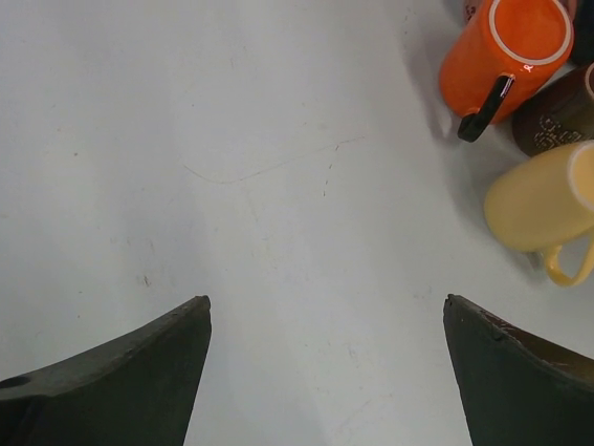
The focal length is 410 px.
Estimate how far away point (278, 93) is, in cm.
38.1
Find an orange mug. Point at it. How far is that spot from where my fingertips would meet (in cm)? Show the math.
Where the fingertips would meet: pixel (326, 304), depth ≈ 14.9 cm
Orange mug: pixel (514, 42), depth ≈ 32.1 cm
Forward = object depth - fingertip depth = 32.1 - 14.9 = 17.2 cm
Right of the fingertips ≈ 14.7 cm
Down from the fingertips ≈ -18.6 cm
Distance = sqrt(forward^2 + right^2 + down^2) = sqrt(17.2^2 + 14.7^2 + (-18.6)^2) = 29.3 cm
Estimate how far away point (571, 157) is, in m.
0.293
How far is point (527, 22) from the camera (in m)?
0.327
